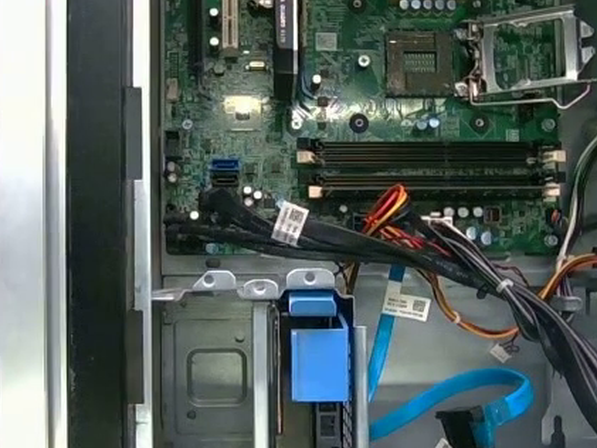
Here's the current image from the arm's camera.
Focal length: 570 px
1. what is distance of the disk at (318,359) to the camera
Give it in mm.
200 mm or so.
2. depth from camera for the spot at (532,418)
Give it in mm.
Roughly 360 mm from the viewpoint.
3. What's the range from the camera to the spot at (206,411)? Give it in mm.
I'd estimate 344 mm.
4. Guess how far the spot at (539,14) is from the lens. Give it in mm.
347 mm or so.
5. Which of the two, the spot at (515,275) or the spot at (331,255), is further from the camera?
My answer is the spot at (515,275).
6. What distance is there between the disk at (318,359) and the spot at (206,411)? Give it in mm.
172 mm or so.
7. What's the z-distance of the spot at (227,444) from the camera? Give it in mm.
It's about 342 mm away.
